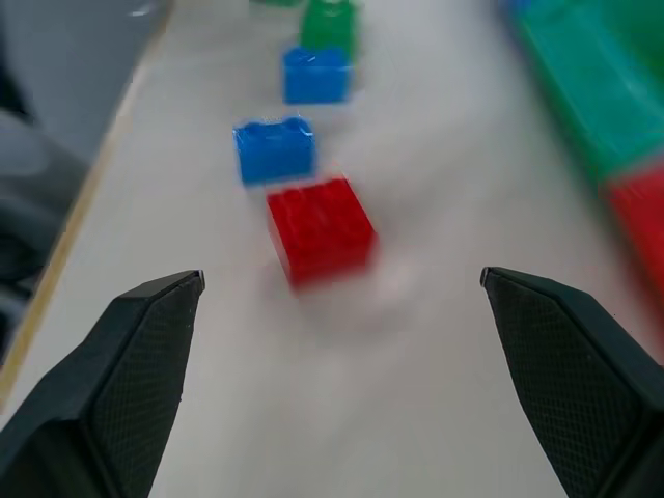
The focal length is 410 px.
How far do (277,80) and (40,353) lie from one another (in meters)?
0.162

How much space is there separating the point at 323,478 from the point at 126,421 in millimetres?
67

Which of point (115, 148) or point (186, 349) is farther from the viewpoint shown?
point (115, 148)

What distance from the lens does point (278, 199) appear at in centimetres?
15.3

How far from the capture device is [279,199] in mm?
153

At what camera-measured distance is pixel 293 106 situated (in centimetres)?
20.5

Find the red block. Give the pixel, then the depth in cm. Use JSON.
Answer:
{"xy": [320, 229], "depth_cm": 14.4}

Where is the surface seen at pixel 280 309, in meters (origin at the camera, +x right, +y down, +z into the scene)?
(-0.016, 0.021, 0.142)

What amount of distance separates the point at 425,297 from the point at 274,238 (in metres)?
0.059

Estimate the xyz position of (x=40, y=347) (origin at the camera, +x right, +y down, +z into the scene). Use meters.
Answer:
(-0.092, 0.032, 0.130)

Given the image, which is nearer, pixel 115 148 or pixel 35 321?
pixel 35 321

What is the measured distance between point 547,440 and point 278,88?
192 mm

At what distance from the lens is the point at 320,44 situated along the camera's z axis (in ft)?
0.728

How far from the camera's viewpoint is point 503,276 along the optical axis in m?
0.094

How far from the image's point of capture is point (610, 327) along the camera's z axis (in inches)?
2.67

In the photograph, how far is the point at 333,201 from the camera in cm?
15.2

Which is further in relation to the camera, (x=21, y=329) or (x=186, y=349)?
(x=21, y=329)

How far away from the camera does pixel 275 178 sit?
0.176 meters
